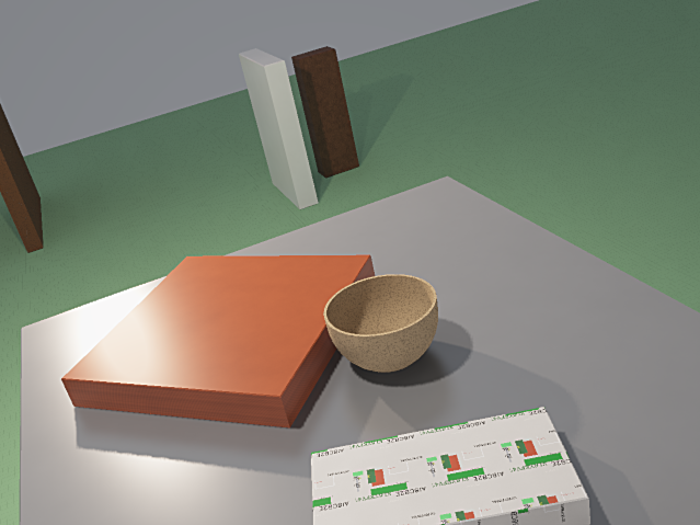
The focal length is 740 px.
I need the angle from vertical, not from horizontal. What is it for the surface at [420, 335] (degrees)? Roughly 6°
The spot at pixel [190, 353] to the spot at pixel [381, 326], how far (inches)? Roughly 7.0 inches
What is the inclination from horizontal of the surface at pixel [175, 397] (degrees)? Roughly 90°
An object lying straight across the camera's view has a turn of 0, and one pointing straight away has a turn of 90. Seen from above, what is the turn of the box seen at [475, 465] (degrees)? Roughly 4°
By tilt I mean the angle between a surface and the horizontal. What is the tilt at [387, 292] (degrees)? Roughly 83°
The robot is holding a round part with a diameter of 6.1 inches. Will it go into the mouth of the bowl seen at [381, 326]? No
